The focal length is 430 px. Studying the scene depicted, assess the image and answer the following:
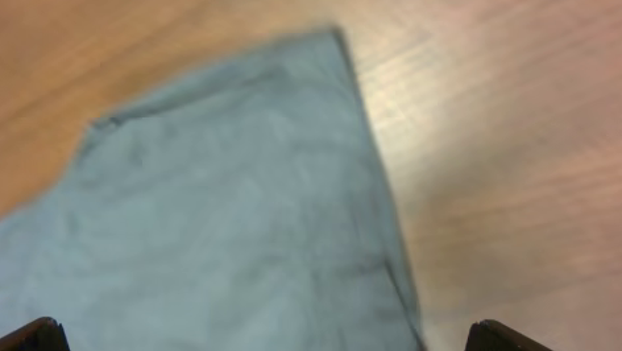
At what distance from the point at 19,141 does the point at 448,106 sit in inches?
15.57

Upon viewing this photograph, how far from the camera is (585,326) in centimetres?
30.2

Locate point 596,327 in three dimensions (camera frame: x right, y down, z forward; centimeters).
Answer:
(18.7, 10.1, 30.0)

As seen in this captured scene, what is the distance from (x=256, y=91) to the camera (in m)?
0.342

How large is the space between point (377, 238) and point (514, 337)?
24.3cm

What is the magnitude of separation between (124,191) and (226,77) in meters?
0.140

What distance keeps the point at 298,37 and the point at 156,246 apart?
0.215 meters

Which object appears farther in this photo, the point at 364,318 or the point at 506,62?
the point at 364,318

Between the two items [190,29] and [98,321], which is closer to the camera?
[190,29]

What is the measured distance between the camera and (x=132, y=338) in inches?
14.86

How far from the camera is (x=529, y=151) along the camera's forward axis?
11.98 inches

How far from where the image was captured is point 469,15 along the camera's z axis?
1.011ft

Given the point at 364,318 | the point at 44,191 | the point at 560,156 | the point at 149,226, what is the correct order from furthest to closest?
the point at 44,191
the point at 149,226
the point at 364,318
the point at 560,156

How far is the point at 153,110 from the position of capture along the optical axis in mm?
363

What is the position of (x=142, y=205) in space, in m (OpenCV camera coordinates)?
(-0.151, 0.027, 0.369)

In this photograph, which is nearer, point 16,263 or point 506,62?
point 506,62

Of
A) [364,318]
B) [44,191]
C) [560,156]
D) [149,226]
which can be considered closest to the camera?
[560,156]

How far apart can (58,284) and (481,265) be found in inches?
14.87

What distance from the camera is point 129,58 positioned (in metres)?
0.366

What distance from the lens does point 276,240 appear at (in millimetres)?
344

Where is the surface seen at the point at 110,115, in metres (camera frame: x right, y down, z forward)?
(-0.183, -0.055, 0.372)

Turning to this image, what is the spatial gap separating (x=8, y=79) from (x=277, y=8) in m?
0.283

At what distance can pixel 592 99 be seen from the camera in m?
0.295
